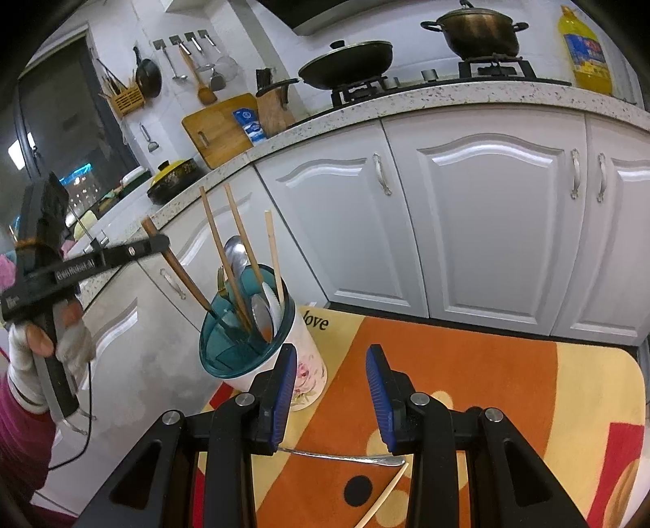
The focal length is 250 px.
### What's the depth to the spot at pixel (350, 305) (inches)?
about 41.7 inches

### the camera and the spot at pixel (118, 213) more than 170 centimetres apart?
no

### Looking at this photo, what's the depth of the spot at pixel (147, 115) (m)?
about 0.739 metres

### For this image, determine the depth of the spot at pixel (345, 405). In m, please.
about 0.261 metres

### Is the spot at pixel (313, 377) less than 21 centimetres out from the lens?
no

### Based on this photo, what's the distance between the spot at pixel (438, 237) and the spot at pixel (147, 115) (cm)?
about 134.3 centimetres

